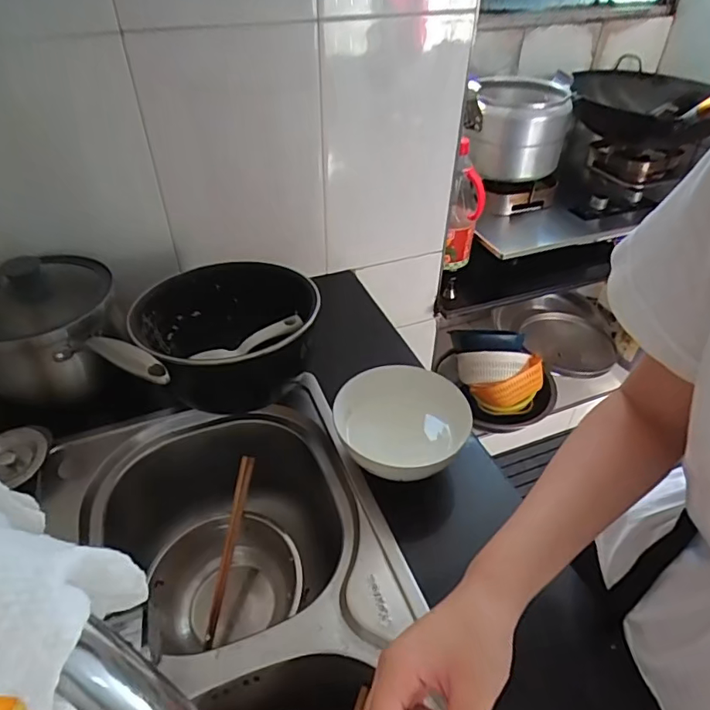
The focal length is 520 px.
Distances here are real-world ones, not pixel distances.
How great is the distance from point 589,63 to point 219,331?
129.8 centimetres

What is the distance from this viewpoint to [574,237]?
1139 mm

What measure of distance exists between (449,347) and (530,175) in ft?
1.967

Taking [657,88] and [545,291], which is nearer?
[545,291]

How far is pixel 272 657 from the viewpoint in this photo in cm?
48.1

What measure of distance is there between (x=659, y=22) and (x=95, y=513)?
177.3cm

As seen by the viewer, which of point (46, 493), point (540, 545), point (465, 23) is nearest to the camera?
point (540, 545)

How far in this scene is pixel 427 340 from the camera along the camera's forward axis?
1161 millimetres

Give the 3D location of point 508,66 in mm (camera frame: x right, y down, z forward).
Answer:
(391, -735, 1314)

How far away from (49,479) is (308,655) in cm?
35.7

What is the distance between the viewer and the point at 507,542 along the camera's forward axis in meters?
0.334

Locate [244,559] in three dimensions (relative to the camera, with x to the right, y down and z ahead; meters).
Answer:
(-0.150, 0.278, 0.701)

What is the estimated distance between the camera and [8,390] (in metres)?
0.651

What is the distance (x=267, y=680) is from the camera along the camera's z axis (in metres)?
0.493

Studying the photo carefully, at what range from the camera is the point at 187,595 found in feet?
2.115

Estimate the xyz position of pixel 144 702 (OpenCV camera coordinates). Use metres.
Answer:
(-0.078, 0.128, 0.190)

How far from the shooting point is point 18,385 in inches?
25.47

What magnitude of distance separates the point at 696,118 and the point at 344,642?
121.7 centimetres

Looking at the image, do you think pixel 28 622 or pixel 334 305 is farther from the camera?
pixel 334 305

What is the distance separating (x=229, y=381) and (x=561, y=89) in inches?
40.44

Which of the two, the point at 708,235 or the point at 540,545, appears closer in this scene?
the point at 708,235

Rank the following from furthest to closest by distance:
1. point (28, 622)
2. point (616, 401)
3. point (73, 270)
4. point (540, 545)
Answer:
point (73, 270), point (616, 401), point (540, 545), point (28, 622)

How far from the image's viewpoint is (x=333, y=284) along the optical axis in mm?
933
